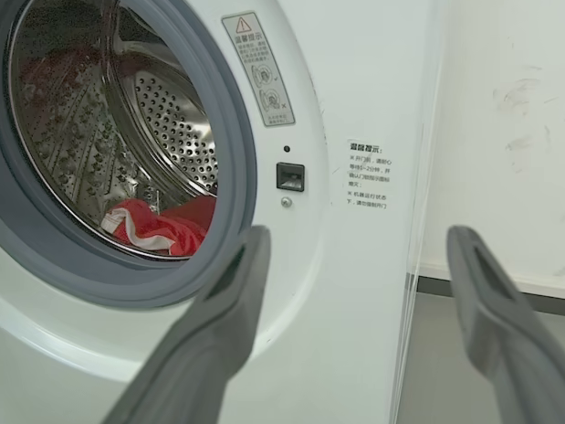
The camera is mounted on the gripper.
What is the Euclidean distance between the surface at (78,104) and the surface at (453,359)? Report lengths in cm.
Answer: 79.1 centimeters
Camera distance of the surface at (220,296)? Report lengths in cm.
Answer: 9.0 centimeters
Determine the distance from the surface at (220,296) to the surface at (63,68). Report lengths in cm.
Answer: 75.1 centimeters
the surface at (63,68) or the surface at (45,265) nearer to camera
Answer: the surface at (45,265)
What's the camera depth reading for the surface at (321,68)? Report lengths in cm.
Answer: 29.5 centimeters
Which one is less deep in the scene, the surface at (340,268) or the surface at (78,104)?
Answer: the surface at (340,268)
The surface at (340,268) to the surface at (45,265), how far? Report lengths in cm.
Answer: 32.8 centimeters
